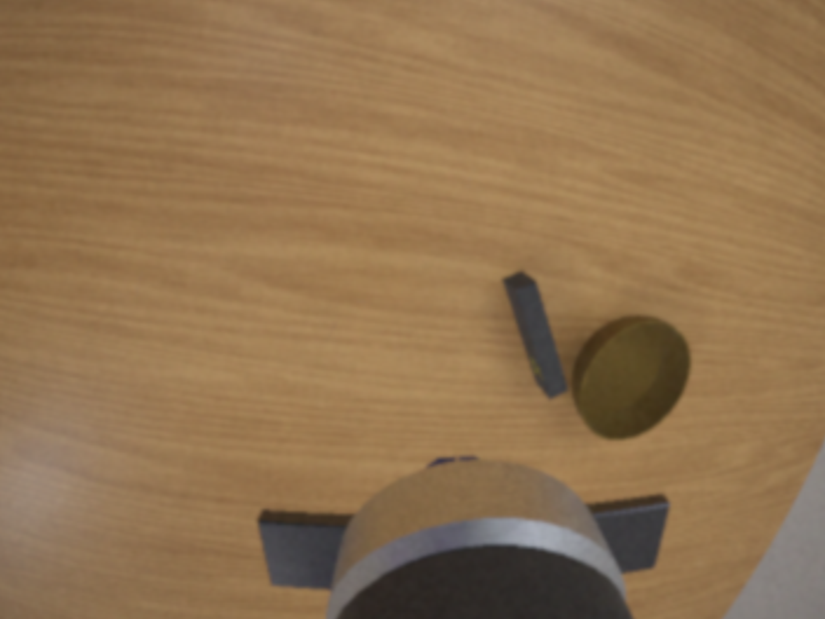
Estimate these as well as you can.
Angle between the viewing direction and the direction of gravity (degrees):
21
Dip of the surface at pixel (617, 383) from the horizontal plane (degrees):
0
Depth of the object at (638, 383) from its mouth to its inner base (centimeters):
2
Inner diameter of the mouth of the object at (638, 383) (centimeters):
7
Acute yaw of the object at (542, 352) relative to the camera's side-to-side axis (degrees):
69
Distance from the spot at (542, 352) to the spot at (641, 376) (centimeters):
8
